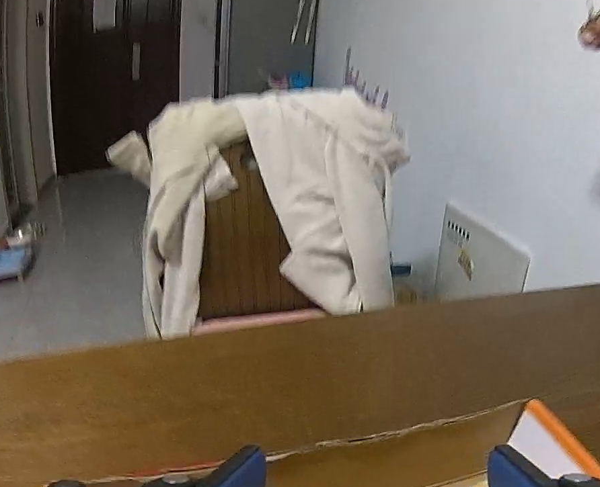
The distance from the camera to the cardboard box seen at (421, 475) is 315 mm.
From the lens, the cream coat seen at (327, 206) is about 1023 mm away.
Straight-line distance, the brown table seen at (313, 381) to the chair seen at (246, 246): 612 mm.
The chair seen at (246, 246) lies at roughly 1041 mm from the camera.
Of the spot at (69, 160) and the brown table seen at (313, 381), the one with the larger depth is the spot at (69, 160).
